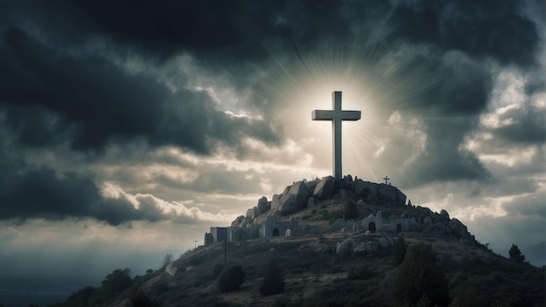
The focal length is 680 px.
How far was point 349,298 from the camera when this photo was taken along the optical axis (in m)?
71.9

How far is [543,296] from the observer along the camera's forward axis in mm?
72688

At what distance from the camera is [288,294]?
257 ft

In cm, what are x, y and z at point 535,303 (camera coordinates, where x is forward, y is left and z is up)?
(7081, -2740, -1568)

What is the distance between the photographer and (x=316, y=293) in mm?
75688

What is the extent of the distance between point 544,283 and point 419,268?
19.4 metres

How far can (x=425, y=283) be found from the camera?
2660 inches

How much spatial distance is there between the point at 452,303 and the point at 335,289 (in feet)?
63.9

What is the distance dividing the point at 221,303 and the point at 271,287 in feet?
20.3

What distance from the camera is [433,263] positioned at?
69125 mm

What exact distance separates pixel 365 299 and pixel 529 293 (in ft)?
61.4

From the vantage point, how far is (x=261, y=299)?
78.2 meters

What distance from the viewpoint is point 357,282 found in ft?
255

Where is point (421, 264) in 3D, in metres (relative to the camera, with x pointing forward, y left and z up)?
(68.62, -15.02, -11.23)

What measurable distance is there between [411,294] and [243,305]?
1962 cm

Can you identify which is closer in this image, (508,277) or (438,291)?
(438,291)

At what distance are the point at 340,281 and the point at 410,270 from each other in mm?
12465

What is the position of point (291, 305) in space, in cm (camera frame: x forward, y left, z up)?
(7369, -203, -1650)

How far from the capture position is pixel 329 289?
76000 mm
